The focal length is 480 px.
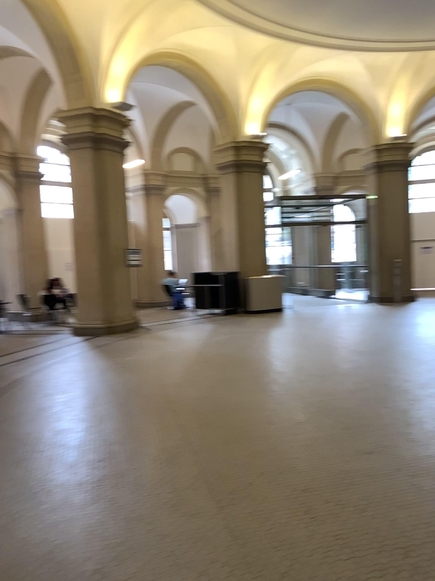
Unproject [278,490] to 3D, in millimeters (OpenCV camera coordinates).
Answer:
(368, 1227, 2941)

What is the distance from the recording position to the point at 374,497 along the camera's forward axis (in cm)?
283

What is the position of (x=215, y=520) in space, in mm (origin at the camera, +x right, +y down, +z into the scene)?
(-17, 1265, 2646)

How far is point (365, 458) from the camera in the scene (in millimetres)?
3355

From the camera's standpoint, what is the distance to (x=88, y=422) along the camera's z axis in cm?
436

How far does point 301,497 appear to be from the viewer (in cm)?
285

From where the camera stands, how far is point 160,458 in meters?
3.51

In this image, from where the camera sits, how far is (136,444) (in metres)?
3.79

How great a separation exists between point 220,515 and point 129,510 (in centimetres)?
54

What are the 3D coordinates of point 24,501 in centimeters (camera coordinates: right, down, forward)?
(-118, 130, 295)

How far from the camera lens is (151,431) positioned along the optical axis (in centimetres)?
408

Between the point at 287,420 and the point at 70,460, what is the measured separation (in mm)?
1823

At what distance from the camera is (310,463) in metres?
3.31

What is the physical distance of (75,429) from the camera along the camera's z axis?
165 inches
